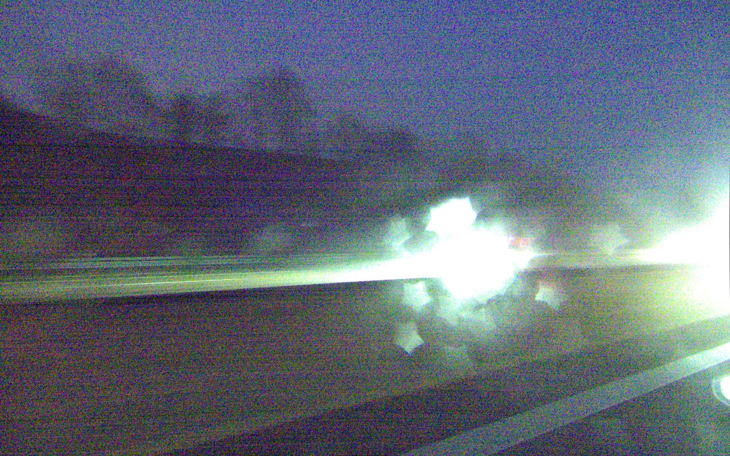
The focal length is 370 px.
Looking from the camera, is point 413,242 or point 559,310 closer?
point 559,310

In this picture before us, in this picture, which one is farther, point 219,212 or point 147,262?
point 219,212

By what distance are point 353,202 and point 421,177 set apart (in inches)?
604

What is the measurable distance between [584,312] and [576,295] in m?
0.25

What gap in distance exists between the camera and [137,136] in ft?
116

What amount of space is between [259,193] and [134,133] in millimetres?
12722

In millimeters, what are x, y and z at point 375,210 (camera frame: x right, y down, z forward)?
(806, -1918, 37296)

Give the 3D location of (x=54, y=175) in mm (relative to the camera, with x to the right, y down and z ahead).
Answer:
(-24018, -4092, 28722)

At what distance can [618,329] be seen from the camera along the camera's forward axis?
5.46 m

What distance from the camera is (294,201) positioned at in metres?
37.4

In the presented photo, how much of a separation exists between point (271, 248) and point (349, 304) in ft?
89.4

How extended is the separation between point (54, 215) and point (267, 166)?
65.0 feet

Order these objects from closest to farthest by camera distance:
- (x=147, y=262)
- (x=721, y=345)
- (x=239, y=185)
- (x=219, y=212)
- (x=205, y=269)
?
(x=721, y=345)
(x=205, y=269)
(x=147, y=262)
(x=219, y=212)
(x=239, y=185)

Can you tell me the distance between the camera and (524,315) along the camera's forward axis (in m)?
4.68

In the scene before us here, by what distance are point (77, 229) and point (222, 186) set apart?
40.8 feet

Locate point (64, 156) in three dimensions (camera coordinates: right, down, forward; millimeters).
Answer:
(-24832, -5857, 30656)

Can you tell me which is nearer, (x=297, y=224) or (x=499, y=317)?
(x=499, y=317)

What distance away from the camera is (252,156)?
40.8 meters

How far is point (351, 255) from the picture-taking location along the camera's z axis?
95.0ft

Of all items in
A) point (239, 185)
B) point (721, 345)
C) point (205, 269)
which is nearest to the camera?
point (721, 345)

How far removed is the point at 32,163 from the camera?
28.9 metres

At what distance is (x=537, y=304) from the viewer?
16.0 ft

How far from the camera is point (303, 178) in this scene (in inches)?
1618
